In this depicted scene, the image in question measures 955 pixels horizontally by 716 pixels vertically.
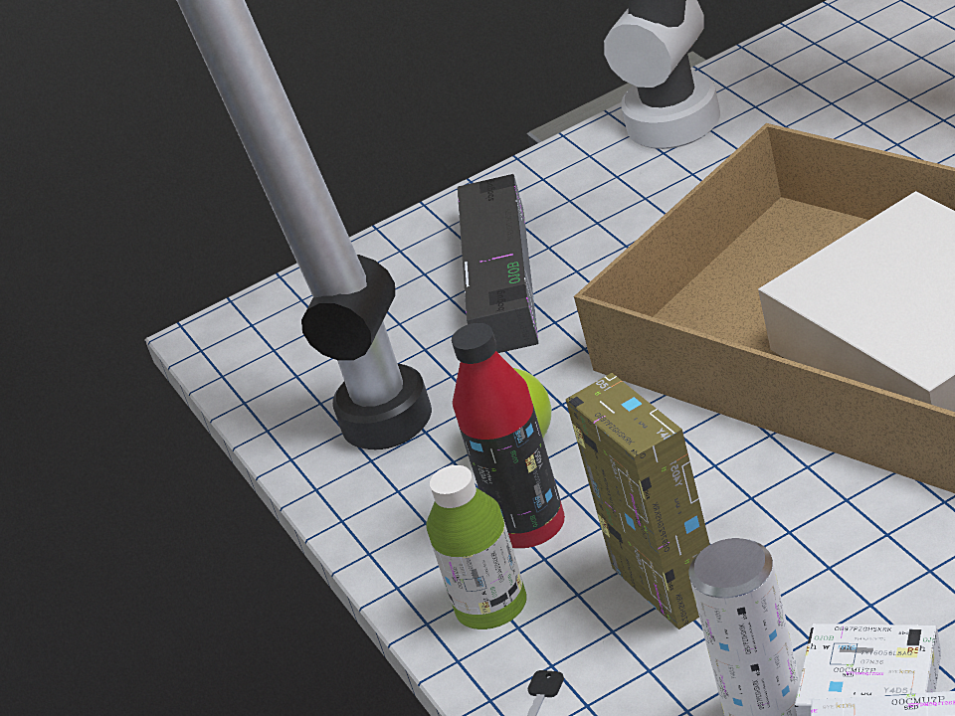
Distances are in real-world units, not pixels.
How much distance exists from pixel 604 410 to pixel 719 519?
0.178m

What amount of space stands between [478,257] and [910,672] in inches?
24.31

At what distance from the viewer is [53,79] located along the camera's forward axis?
182.45 inches

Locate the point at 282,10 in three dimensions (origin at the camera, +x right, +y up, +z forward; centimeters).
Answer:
(-38.7, 68.9, 463.2)

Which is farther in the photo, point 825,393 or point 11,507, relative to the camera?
point 11,507

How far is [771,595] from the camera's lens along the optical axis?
145.7cm

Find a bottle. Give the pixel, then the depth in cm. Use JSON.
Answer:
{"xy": [474, 551], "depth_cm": 162.1}

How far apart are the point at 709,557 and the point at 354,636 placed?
1.702 metres

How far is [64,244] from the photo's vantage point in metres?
4.118

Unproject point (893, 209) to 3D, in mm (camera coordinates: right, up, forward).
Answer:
(328, 117, 1839)

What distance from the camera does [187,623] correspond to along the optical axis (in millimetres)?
3228

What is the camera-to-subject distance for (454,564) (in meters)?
1.630

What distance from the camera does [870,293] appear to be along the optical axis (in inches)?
69.30

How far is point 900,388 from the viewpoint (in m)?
1.689

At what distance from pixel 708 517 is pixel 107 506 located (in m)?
1.922

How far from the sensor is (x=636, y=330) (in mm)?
1802

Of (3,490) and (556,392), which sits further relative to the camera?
(3,490)
